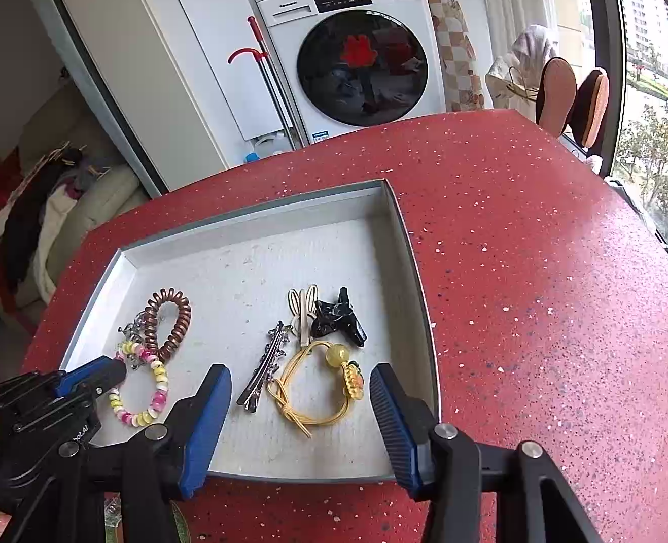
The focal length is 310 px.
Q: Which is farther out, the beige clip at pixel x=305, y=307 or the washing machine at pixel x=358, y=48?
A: The washing machine sits farther back.
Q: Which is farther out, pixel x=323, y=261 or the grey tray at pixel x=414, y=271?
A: Pixel x=323, y=261 sits farther back.
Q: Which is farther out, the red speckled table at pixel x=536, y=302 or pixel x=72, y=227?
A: Pixel x=72, y=227 sits farther back.
